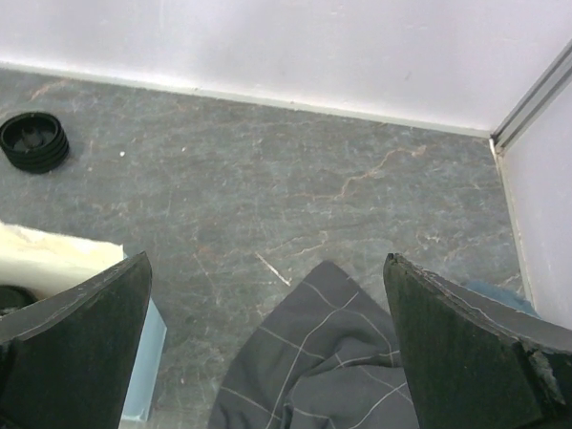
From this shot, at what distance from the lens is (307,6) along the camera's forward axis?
24.12 inches

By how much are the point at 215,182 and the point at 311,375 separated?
32.8 cm

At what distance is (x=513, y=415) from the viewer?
0.238 feet

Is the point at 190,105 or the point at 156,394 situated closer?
the point at 156,394

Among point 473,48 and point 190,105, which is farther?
point 190,105

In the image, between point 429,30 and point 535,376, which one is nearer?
point 535,376

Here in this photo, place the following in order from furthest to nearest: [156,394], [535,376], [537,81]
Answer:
[537,81] → [156,394] → [535,376]

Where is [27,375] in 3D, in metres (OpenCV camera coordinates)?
(-0.047, 0.029, 0.072)

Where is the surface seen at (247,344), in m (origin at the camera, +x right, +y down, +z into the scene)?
(-0.050, 0.167, 0.530)

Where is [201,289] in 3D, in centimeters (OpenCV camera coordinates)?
(-11.7, 10.2, 56.3)

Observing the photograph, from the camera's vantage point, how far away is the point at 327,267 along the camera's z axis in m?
0.596

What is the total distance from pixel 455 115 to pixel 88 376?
788 millimetres

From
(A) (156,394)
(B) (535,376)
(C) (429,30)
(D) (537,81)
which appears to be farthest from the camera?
(D) (537,81)

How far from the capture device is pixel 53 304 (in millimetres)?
94

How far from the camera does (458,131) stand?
2.508 ft

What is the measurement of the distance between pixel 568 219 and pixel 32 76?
90.4 centimetres

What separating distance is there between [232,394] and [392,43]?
56.0 centimetres

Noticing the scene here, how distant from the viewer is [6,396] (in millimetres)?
67

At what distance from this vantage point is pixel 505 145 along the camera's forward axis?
0.763 m

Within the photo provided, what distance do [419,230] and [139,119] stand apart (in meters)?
0.497

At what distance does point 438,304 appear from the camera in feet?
0.338

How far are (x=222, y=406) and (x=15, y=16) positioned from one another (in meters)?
0.691

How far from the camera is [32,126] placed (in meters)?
0.615
